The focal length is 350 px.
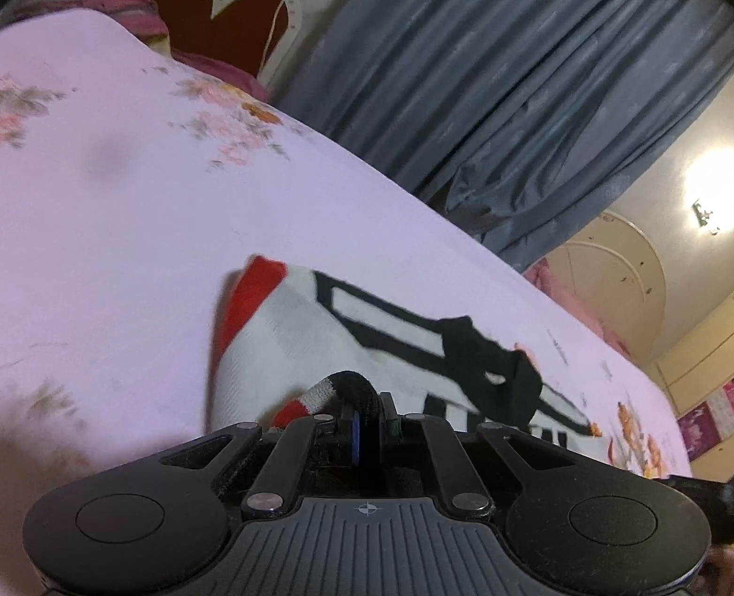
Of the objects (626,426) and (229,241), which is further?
(626,426)

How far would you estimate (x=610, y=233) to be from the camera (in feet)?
5.218

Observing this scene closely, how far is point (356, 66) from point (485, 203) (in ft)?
2.623

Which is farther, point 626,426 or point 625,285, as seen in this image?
point 625,285

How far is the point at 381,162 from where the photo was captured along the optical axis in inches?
57.42

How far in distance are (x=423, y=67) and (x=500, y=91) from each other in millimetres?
341

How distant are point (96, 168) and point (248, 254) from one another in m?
0.140

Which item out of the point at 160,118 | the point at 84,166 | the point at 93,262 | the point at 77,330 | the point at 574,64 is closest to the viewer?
the point at 77,330

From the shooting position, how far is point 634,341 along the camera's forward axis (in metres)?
2.066

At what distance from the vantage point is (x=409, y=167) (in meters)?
1.465

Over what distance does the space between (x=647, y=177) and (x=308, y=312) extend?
6.698 ft

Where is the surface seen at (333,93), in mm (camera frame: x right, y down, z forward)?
(-137, -849, 1272)

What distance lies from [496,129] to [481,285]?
46.81 inches

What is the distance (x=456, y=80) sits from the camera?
120.4 cm

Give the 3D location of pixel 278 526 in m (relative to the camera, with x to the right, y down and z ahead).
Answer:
(-0.016, 0.040, 0.051)

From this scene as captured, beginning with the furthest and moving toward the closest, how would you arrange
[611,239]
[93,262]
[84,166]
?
[611,239]
[84,166]
[93,262]

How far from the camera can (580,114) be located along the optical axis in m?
1.167

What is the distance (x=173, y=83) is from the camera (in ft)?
0.997

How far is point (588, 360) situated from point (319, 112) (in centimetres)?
133.4

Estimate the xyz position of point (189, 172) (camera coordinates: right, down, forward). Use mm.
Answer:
(-142, -102, 243)

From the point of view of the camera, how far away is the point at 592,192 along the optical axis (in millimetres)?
1353

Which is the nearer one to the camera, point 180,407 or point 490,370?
point 180,407

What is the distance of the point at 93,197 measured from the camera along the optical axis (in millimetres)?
171
